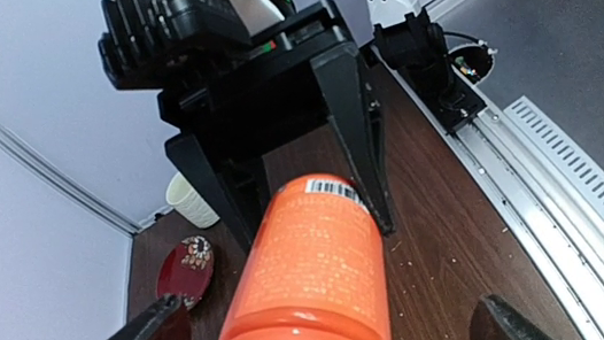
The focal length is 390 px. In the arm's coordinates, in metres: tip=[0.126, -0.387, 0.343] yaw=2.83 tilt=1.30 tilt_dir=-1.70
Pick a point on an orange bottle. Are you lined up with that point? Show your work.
Orange bottle: pixel (308, 322)
Where the gripper would land if it went straight down: (331, 321)
Error right in the image ≈ -0.003 m
Error up in the image ≈ -0.002 m
Image right, in the arm's axes = (cos(yaw), sin(yaw)) = (cos(2.83), sin(2.83)) = (-0.952, 0.307)
Image up, in the arm's axes = (-sin(yaw), cos(yaw)) = (-0.307, -0.952)
Move = error right × image right + error up × image up = -0.003 × (-0.952, 0.307) + (-0.002) × (-0.307, -0.952) = (0.003, 0.001) m
New position = tip + move = (0.126, -0.387) + (0.003, 0.001) = (0.129, -0.386) m
Distance to move = √(0.003² + 0.001²) = 0.003 m
Lined up (within 0.02 m)? 0.003 < 0.02, so yes
